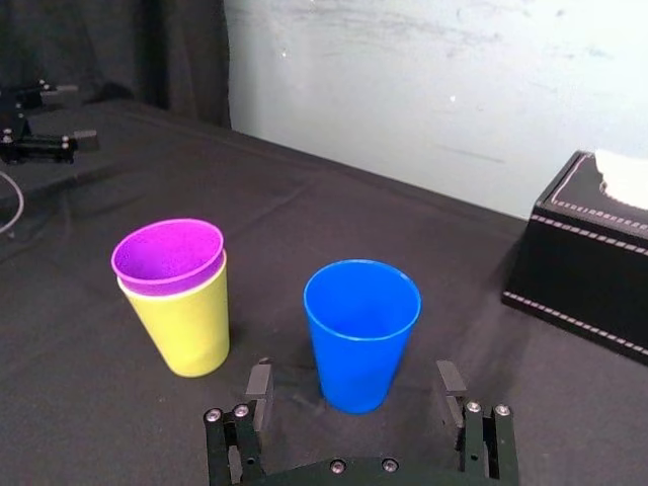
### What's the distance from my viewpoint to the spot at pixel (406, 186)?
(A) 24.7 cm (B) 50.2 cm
B

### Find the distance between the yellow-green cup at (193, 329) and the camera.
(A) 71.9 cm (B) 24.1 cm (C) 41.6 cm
B

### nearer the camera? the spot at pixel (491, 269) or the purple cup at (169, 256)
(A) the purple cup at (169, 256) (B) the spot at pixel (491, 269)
A

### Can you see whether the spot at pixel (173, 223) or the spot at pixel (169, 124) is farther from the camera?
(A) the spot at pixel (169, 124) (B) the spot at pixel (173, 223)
A

